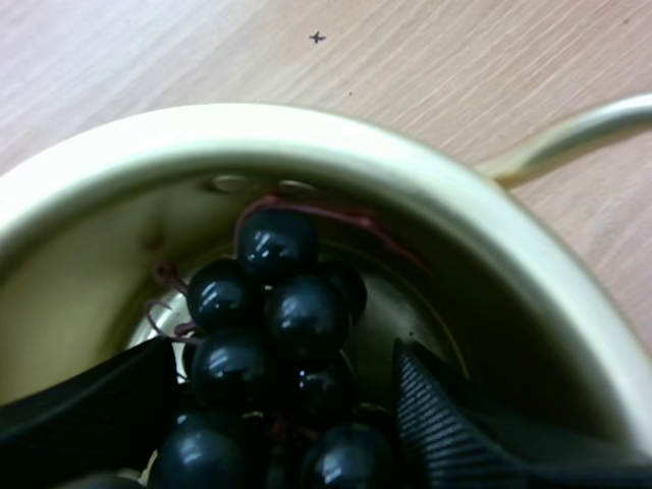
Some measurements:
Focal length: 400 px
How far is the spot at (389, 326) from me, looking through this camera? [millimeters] 138 mm.
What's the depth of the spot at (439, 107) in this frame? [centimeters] 14.1 cm.
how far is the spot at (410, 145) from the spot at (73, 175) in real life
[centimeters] 6.3 cm.
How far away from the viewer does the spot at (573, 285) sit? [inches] 2.5 in.
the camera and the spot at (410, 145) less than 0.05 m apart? No.
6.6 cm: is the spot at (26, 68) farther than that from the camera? Yes.
